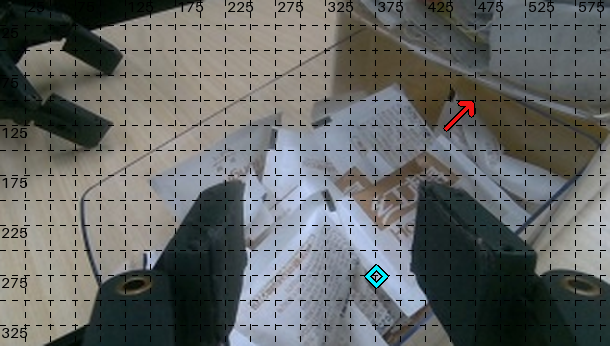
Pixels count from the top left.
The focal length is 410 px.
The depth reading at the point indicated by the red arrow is 7in.
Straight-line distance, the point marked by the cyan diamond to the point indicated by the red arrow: 4in.
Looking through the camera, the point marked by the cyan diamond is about 6in away.
